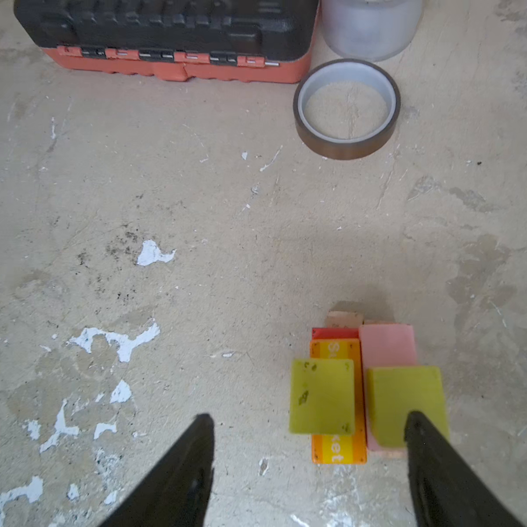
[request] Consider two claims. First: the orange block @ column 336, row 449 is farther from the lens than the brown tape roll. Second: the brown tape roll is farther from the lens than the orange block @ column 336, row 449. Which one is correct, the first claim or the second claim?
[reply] The second claim.
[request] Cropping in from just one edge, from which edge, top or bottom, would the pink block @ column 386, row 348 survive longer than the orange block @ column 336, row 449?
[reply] Bottom.
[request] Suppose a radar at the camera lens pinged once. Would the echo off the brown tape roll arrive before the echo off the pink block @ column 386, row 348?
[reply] No.
